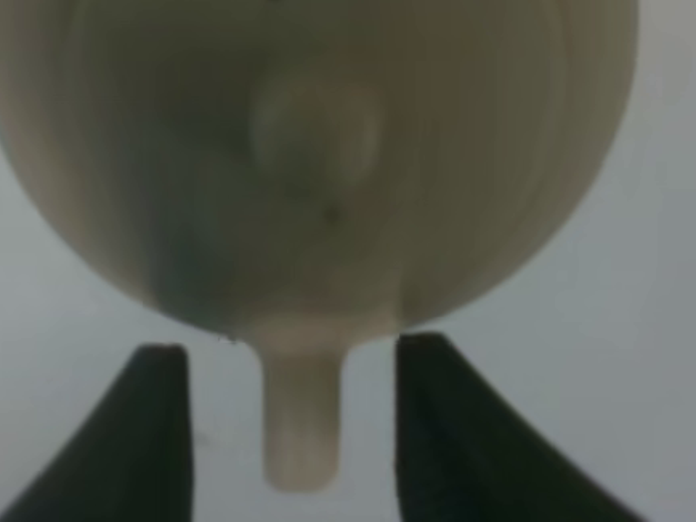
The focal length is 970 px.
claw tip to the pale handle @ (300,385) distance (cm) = 0.7
